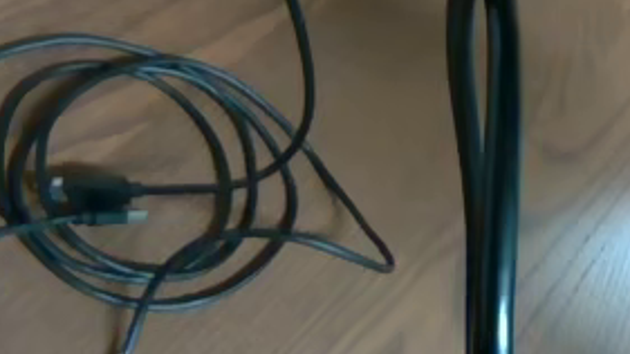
Estimate how far the spot at (3,21) lies from the spot at (151,155) in the physical scene. I need it in centimeters.
9.2
How much distance separates the camera from the spot at (151,155)? I need it in centimeters.
39.0
What's the distance to the spot at (3,21) from the camera position? I need it in centimeters.
37.9
I'd like the distance from the camera to the spot at (588,290). I need it in centimeters.
51.9
Not the pixel distance, the real one: how far is the spot at (312,337) from the spot at (588,290)? I need it in centimeters.
23.8
From where this photo was taken, how far away is the spot at (232,180)? I need it in centimeters.
40.5
I'd like the distance from the camera to the spot at (312,337). I need it in centimeters.
39.7
